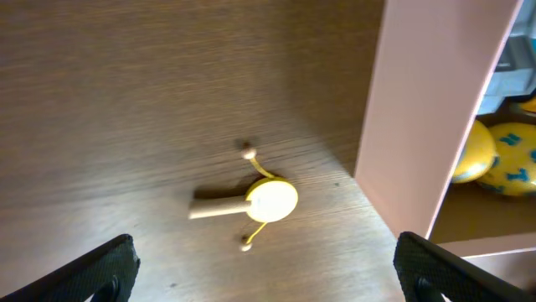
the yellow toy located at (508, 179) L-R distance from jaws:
right by 0.199 metres
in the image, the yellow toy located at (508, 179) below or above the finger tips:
above
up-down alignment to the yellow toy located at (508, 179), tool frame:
down by 0.046 metres
